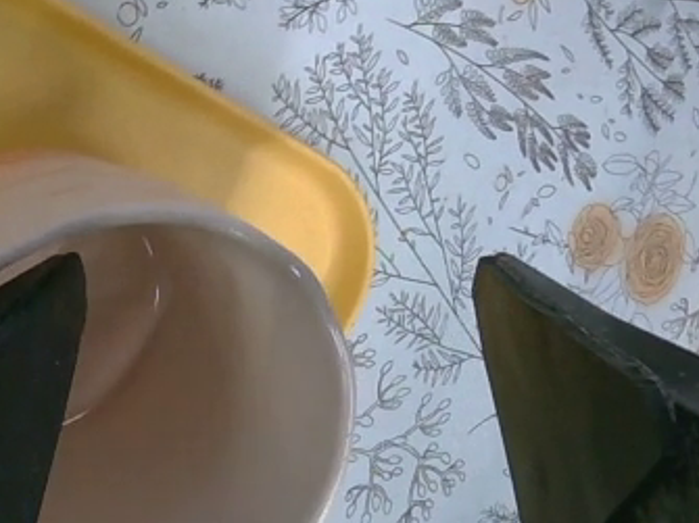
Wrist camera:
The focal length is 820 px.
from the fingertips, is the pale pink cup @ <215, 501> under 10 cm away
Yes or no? Yes
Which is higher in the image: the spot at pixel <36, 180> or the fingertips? The spot at pixel <36, 180>
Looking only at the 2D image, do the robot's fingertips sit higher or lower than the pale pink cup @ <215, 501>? Higher
